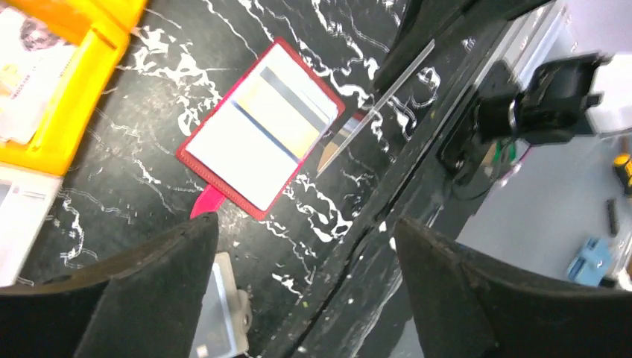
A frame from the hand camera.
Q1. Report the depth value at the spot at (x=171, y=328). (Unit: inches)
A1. approximately 4.0in

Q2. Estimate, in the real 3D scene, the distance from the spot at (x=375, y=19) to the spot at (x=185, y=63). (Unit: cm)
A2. approximately 23.1cm

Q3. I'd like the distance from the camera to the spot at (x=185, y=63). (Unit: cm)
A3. approximately 29.5cm

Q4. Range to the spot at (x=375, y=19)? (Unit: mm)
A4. approximately 387mm

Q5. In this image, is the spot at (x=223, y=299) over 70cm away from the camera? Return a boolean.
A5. false

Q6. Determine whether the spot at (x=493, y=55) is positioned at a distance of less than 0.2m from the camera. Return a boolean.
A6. false

